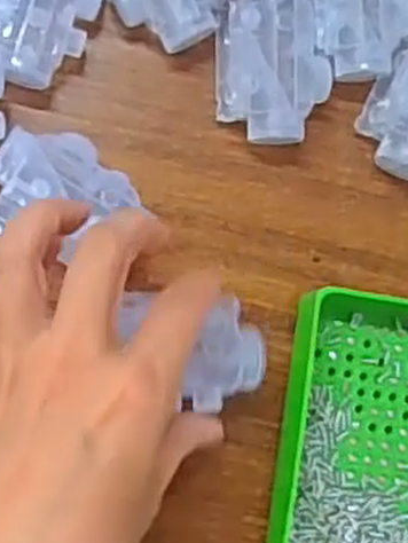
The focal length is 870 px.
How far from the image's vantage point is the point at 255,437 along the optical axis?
384 mm

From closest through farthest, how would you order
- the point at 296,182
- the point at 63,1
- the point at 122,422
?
the point at 122,422 < the point at 63,1 < the point at 296,182

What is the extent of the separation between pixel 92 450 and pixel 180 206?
148mm

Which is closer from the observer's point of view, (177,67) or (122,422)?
(122,422)

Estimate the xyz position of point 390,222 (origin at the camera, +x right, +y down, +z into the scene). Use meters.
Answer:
(0.083, -0.022, 0.396)

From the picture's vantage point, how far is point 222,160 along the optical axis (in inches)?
15.12

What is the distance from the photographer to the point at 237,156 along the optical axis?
385mm

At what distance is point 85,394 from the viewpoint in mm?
267

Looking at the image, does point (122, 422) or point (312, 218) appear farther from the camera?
point (312, 218)

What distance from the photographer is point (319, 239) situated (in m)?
0.392

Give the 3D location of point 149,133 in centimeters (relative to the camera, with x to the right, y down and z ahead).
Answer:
(-2.4, -6.1, 38.2)

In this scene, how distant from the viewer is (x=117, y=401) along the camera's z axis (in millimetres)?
265

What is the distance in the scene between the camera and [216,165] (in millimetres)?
384

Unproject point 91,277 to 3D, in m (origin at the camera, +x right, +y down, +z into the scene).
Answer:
(-0.036, 0.002, 0.278)

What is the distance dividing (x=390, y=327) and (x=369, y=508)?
0.077 m

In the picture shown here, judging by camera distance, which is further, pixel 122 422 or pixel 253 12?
pixel 253 12

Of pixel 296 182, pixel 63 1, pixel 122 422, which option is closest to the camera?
pixel 122 422

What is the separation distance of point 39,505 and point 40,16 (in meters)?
0.201

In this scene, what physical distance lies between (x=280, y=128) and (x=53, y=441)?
0.173m

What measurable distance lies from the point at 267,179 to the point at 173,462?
0.449 feet

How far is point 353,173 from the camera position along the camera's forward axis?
0.394 m

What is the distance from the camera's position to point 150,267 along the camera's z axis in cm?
37.9

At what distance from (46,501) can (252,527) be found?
15.0cm
